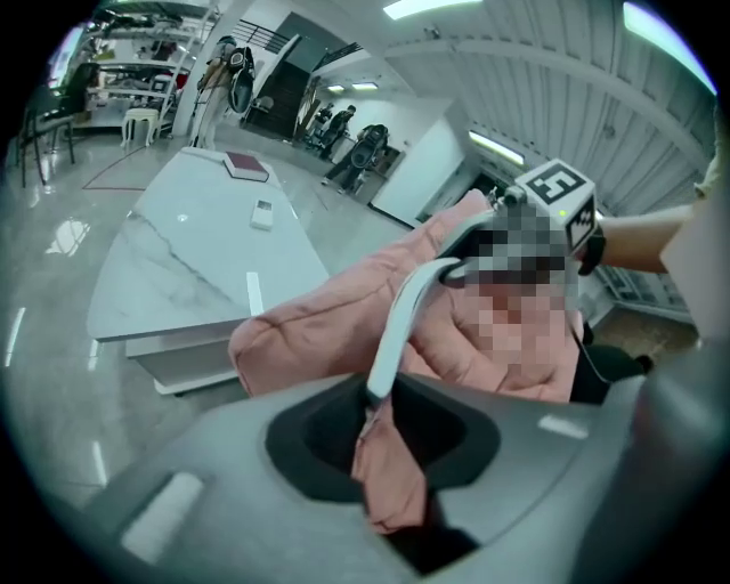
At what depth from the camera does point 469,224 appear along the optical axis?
0.637 ft

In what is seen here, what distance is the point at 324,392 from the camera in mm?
77

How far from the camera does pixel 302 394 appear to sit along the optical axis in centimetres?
7.4

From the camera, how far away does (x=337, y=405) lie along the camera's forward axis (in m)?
0.074

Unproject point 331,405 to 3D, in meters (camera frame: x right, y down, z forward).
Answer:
(-0.018, 0.053, 0.071)

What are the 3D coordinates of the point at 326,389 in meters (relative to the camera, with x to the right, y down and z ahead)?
(-0.022, 0.051, 0.080)

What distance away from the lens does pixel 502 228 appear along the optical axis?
0.534 feet

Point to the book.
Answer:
(245,167)

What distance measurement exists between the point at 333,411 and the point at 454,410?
0.055 m

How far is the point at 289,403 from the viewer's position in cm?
6.5

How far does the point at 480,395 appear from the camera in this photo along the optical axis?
0.064 m

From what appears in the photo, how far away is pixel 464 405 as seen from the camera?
61 millimetres
